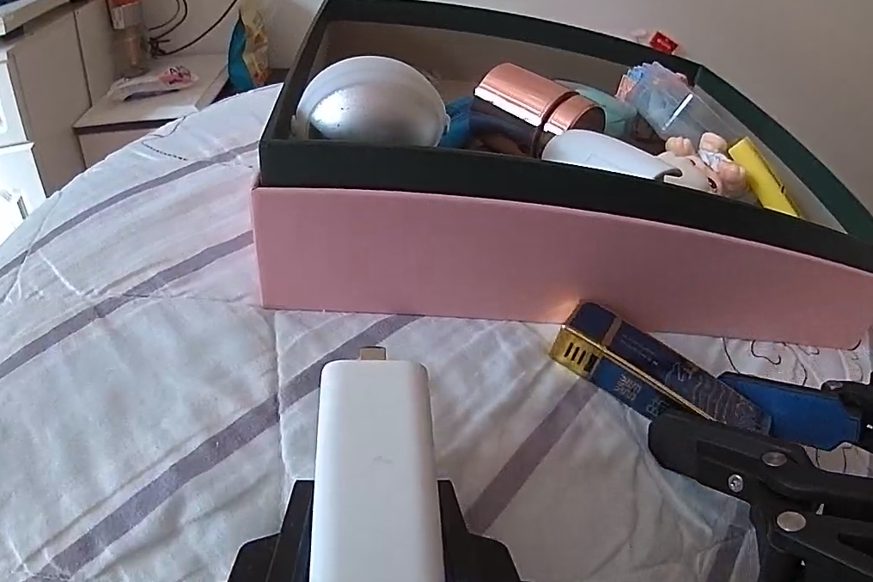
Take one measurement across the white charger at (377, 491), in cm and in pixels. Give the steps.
True size ≈ 2.2 cm
Edge pixels: (314, 491), (437, 491)
Size in pixels = 437 - 314 = 123 px
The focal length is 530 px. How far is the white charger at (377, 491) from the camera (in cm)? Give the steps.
Distance from the camera = focal length · true size / size in pixels = 530 · 2.2 / 123 = 9.5 cm
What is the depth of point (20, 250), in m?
0.185
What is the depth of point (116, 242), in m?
0.186
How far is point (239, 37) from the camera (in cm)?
96.8
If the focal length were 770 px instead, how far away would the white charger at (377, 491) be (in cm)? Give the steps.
Distance from the camera = focal length · true size / size in pixels = 770 · 2.2 / 123 = 13.8 cm
